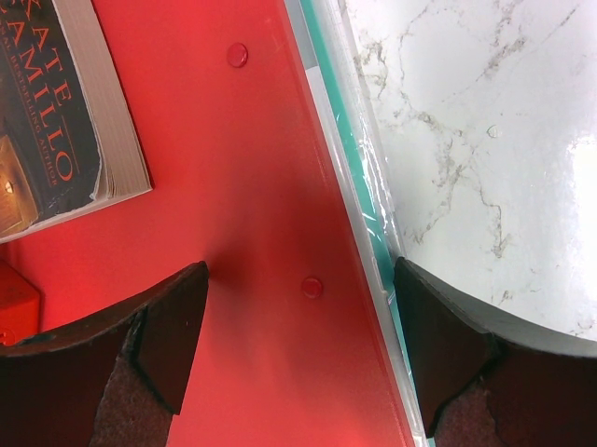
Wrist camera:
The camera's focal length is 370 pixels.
Q1. How far does the TCP still need to travel forward to reach the level of the dark cover seen at column 47, row 130 (centimeters)? No need to be exact. Return JSON.
A1. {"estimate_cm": 5}

Q2. left/right distance from the fingertips to the book seen at column 71, row 155
Report lengths in centimeters. No need to be exact. Return JSON. Count right as positive.
A2. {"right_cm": -10}

Q3. From this vantage point, how far off is the book seen at column 71, row 155 (centimeters)? No need to be exact. Return JSON.
A3. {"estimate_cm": 15}

Q4. Which way is the dark cover seen at column 47, row 130, left or right of the gripper jaws? Return JSON.
A4. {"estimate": "left"}

Q5. Find: distance between gripper tips and the red plastic folder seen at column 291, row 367. Report lengths in centimeters. No need to be exact. Return JSON.
A5. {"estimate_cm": 5}

